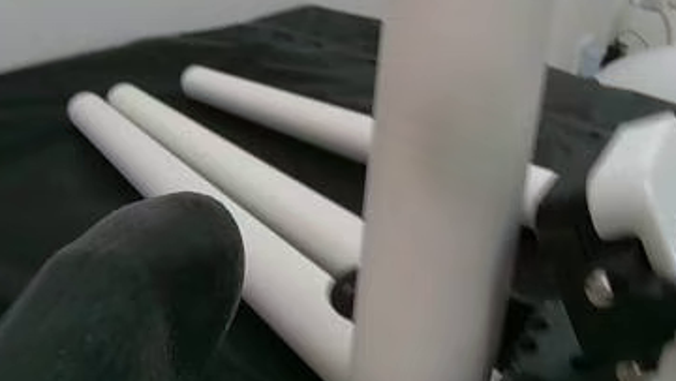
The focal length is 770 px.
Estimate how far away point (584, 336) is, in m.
0.144
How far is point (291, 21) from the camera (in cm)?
76.9
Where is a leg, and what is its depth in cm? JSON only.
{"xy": [472, 12], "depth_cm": 14.1}
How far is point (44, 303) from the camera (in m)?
0.067
